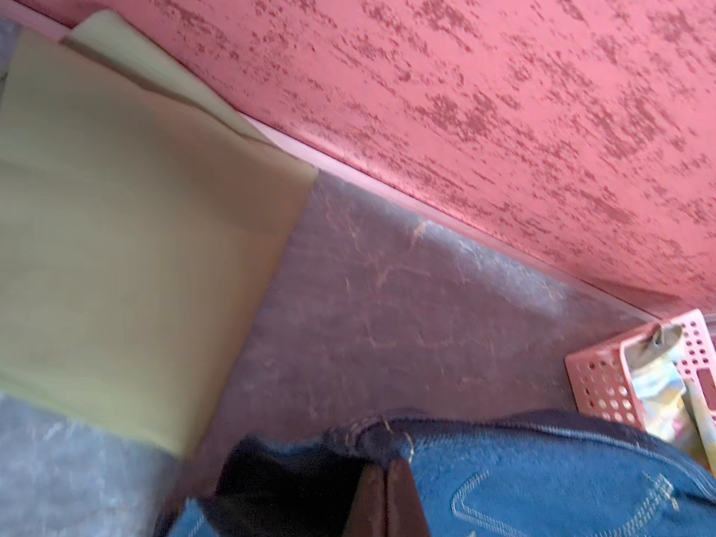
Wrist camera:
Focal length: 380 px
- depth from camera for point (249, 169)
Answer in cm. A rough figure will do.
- About 30 cm
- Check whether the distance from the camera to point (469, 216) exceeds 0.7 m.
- No
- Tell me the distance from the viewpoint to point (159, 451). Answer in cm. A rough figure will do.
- About 25 cm
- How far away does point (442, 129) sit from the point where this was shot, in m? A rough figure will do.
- About 0.35 m
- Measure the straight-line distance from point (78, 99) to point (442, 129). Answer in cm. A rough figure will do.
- About 27 cm
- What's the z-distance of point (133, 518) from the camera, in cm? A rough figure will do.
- About 24 cm
